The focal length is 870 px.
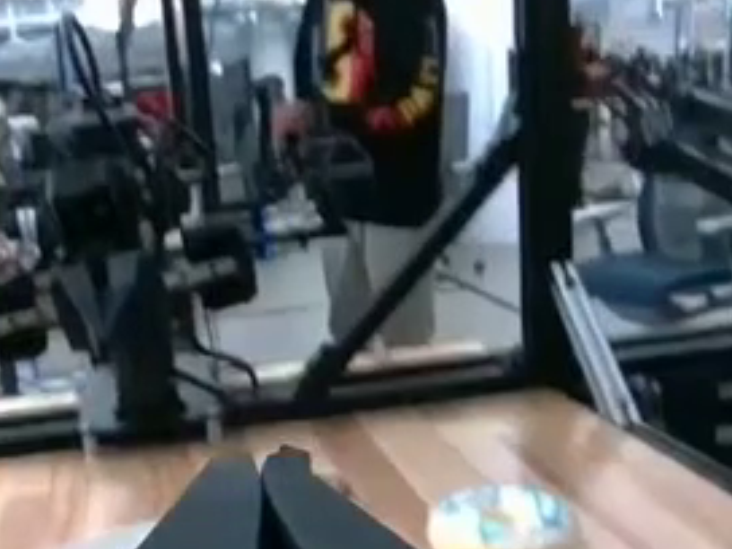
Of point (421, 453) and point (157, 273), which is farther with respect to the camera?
point (421, 453)

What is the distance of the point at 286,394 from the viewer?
78.5cm

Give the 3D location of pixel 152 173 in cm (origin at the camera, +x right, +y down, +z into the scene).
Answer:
(-15.8, -7.5, 63.3)

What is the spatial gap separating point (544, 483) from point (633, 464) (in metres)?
0.072

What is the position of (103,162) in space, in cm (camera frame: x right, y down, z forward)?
(-17.2, -7.4, 55.8)

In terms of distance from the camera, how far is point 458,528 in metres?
0.512

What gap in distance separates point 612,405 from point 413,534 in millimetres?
263

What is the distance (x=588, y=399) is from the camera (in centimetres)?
80.5

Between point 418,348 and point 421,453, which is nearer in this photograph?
point 421,453

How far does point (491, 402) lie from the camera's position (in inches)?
31.98

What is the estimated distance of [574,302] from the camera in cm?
81.5

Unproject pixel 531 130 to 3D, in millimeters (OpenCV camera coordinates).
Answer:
(140, -125, 826)

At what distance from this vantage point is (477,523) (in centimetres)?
51.3

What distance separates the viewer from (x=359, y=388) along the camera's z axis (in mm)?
812

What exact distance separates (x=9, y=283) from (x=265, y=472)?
0.519 m

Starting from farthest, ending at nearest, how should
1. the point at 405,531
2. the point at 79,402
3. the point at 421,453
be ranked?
the point at 79,402
the point at 421,453
the point at 405,531

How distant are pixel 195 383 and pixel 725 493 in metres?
0.419

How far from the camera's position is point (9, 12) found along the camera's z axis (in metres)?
3.814

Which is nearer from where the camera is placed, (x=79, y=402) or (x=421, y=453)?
(x=421, y=453)

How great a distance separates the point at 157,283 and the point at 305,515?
497 millimetres

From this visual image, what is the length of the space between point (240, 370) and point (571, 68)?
393 mm

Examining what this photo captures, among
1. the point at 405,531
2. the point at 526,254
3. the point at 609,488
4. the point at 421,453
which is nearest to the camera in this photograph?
the point at 405,531

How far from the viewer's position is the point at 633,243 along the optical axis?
12.738 ft
